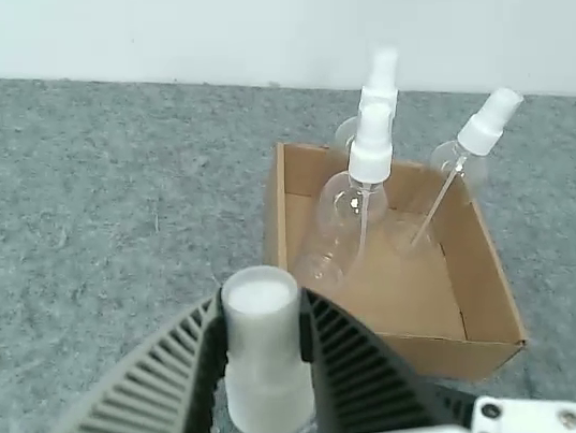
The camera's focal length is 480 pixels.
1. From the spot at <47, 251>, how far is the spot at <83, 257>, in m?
0.022
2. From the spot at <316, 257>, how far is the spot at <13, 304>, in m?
0.198
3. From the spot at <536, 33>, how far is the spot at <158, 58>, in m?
0.414
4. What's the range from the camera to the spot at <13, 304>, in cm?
28.8
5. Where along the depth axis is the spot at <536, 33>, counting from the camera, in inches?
21.5
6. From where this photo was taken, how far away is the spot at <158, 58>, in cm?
45.3
